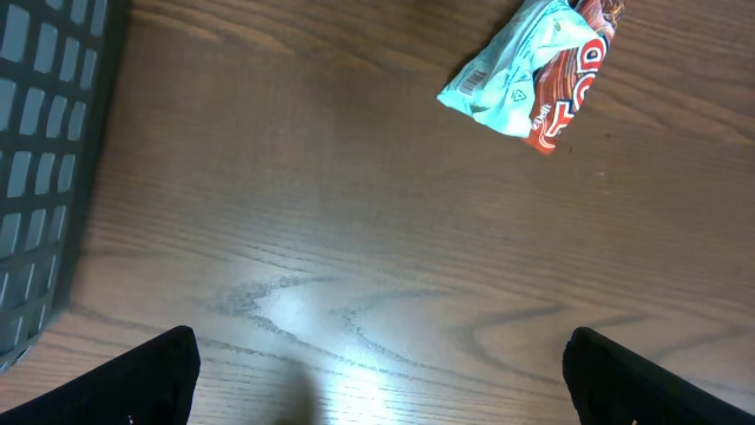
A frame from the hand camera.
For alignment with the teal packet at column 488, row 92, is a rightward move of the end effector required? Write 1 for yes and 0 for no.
1

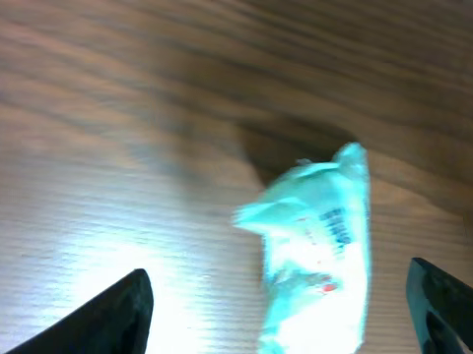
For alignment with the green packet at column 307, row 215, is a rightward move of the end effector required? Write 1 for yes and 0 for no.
1

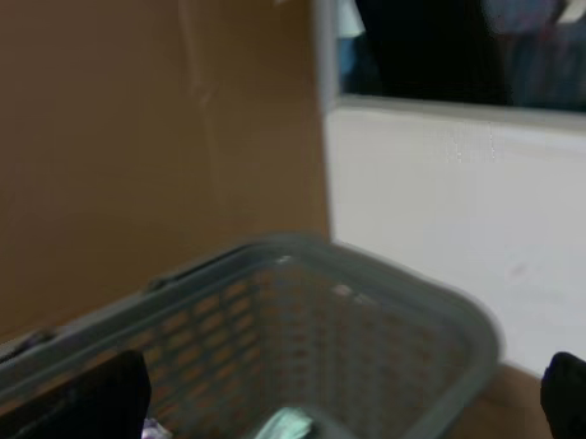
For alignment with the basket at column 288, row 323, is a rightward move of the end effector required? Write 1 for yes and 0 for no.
0

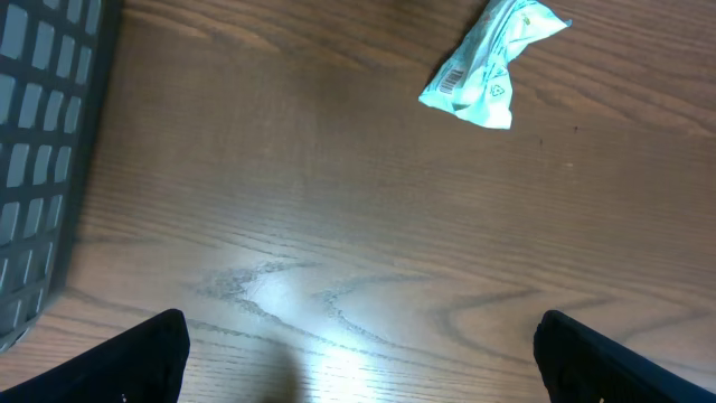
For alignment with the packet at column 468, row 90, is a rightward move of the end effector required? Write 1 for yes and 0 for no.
1

